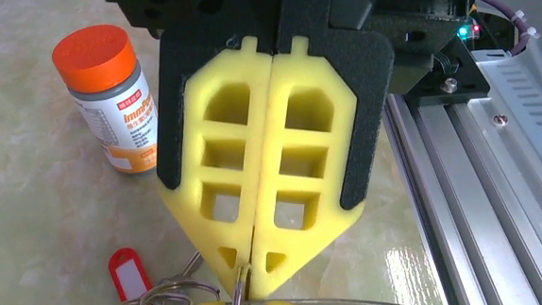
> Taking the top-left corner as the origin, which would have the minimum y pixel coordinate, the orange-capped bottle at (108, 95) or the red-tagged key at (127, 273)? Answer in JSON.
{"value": "the orange-capped bottle"}
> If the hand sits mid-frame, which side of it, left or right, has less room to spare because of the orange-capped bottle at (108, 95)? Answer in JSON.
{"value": "left"}
